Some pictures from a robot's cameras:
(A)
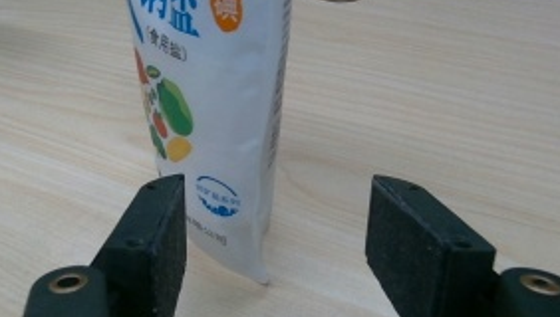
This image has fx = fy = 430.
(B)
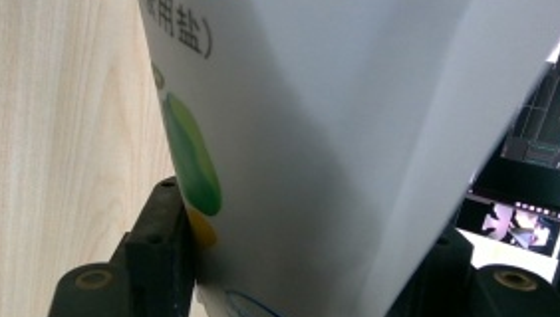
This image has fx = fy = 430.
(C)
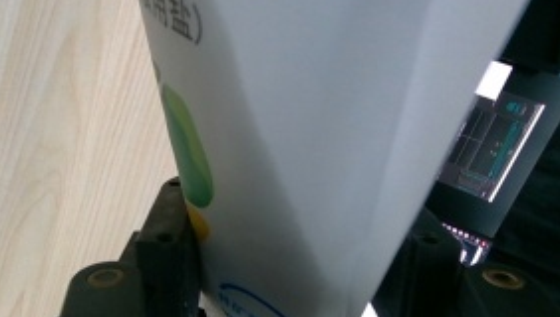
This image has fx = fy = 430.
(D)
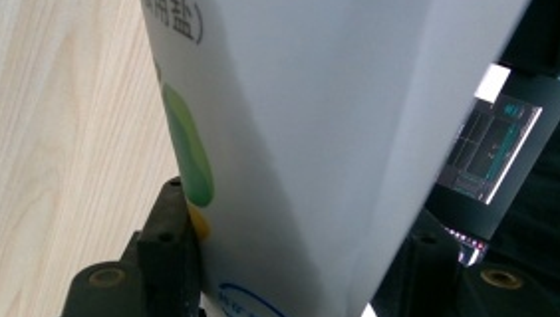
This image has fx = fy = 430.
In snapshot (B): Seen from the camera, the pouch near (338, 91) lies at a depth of 5.4 centimeters.
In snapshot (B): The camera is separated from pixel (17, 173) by 17.2 centimeters.
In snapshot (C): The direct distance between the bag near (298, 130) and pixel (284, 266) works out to 2.7 centimeters.
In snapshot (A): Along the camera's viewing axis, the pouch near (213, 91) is 12.2 centimeters out.
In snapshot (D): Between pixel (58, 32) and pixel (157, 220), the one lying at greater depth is pixel (58, 32).
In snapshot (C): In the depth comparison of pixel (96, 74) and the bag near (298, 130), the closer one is the bag near (298, 130).
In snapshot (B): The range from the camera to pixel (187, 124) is 6.7 centimeters.
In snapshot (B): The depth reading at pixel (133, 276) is 7.4 centimeters.
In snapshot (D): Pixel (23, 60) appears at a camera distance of 18.5 centimeters.
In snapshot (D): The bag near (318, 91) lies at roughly 5.7 centimeters from the camera.
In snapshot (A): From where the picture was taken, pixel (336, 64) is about 31.6 centimeters away.
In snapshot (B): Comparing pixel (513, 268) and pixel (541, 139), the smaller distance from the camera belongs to pixel (513, 268).
